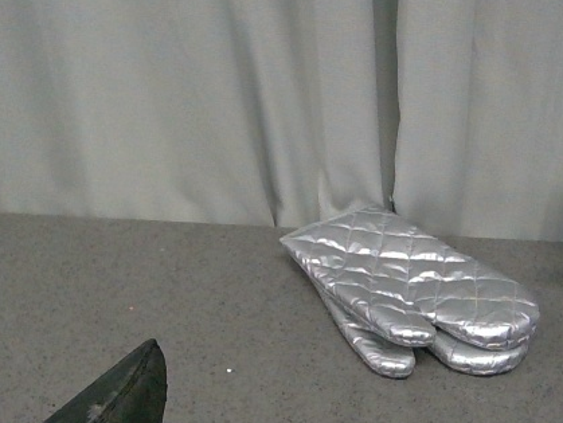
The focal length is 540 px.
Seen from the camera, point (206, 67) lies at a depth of 625 mm.
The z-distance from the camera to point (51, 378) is 489 mm.
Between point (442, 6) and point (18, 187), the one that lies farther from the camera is point (18, 187).
